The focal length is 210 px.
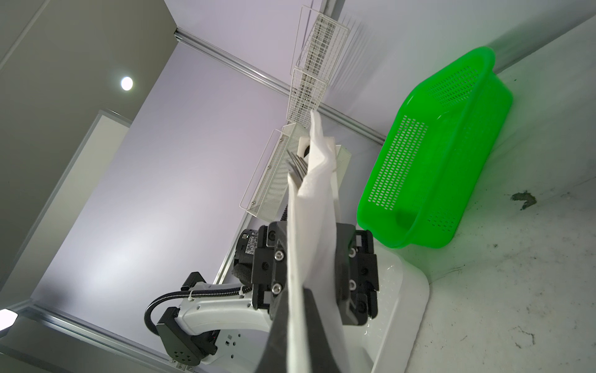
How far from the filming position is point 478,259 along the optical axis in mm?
325

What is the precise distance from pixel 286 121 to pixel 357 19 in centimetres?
42.4

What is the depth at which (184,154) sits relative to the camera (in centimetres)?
80.0

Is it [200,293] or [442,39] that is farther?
[442,39]

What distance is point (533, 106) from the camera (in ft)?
1.11

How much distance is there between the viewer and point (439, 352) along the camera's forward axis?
0.32 metres

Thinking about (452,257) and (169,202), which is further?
(169,202)

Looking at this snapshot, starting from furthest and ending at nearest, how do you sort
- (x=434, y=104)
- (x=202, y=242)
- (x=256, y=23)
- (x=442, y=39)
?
(x=202, y=242)
(x=256, y=23)
(x=434, y=104)
(x=442, y=39)

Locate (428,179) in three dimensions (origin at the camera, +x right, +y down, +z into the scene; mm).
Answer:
(323, -2, 502)

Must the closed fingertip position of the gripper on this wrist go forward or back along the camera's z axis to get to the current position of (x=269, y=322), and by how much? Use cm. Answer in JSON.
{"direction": "forward", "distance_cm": 19.8}

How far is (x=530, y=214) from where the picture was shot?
282mm

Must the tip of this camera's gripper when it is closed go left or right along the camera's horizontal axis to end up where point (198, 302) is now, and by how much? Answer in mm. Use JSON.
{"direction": "left", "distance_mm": 164}

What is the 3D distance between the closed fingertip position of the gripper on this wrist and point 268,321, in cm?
24.5

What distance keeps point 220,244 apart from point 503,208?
76.6cm

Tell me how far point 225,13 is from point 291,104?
345 mm

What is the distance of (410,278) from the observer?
14.39 inches

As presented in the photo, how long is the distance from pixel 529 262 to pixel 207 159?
0.85 metres

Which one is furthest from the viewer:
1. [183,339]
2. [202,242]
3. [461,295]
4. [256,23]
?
[202,242]

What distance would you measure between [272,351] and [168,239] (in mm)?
840

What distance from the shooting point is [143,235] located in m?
0.75

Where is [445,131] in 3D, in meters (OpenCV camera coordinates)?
(0.371, -0.112, 0.513)

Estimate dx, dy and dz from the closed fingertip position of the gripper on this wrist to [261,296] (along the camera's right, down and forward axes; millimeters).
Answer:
(-26, 39, 78)

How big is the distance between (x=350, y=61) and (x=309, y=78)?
13.8cm

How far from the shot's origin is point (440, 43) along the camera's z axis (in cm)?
46.8

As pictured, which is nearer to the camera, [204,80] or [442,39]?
[442,39]

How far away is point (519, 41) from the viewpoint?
0.40 m

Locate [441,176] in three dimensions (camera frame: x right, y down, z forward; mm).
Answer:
(237, -6, 338)
